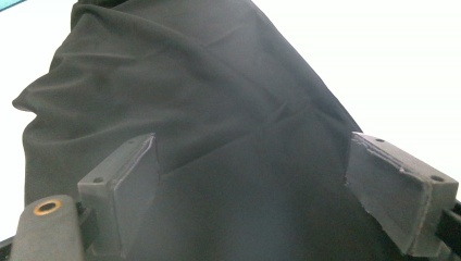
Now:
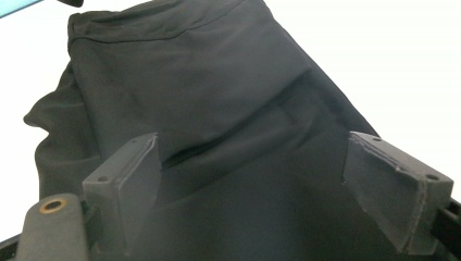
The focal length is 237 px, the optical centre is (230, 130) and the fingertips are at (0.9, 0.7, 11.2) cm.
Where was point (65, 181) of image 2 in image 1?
[50, 160]
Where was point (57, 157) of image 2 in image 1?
[44, 137]
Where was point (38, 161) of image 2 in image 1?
[25, 141]
